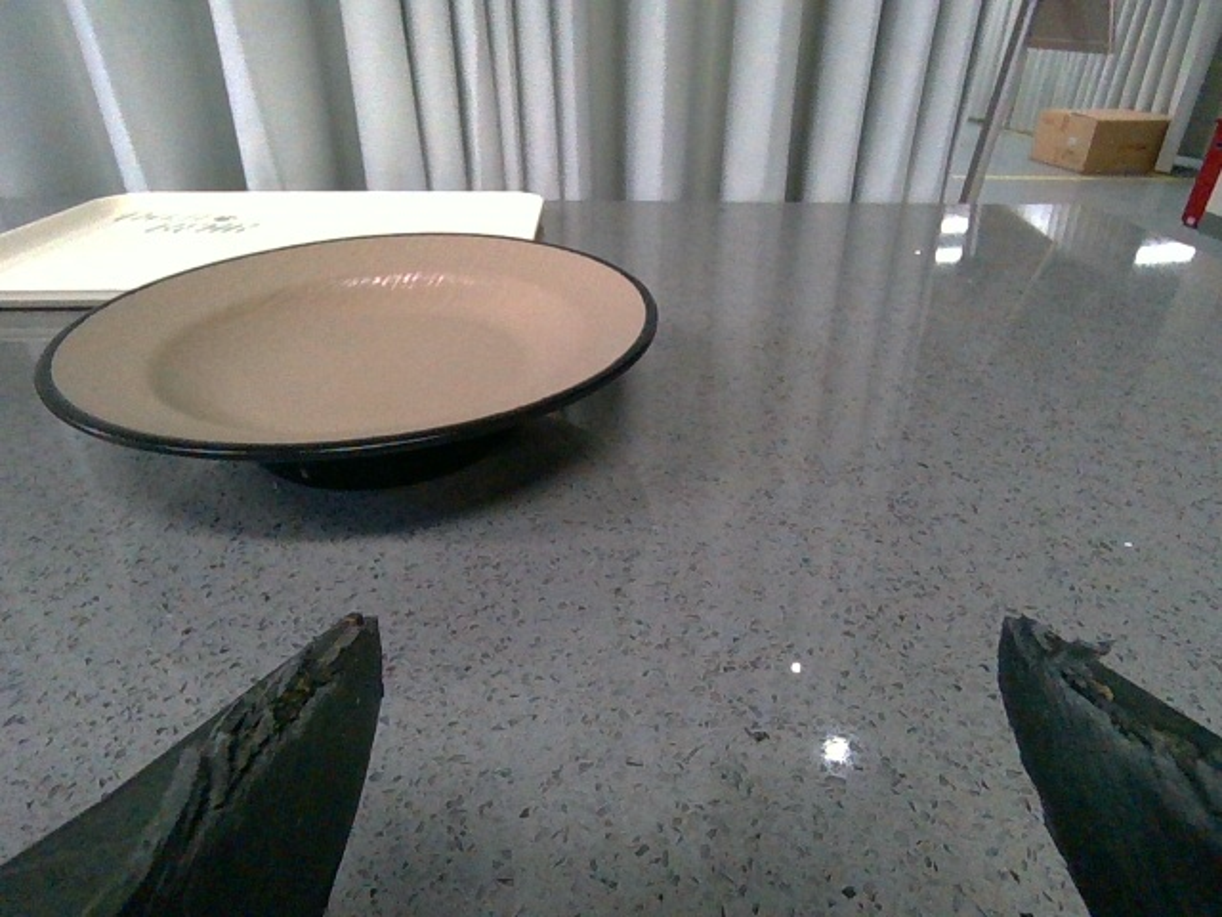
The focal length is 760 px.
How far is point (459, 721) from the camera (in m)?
0.189
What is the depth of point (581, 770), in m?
0.177
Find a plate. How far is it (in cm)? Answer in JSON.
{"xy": [375, 344], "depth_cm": 35.0}
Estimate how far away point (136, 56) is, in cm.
65.4
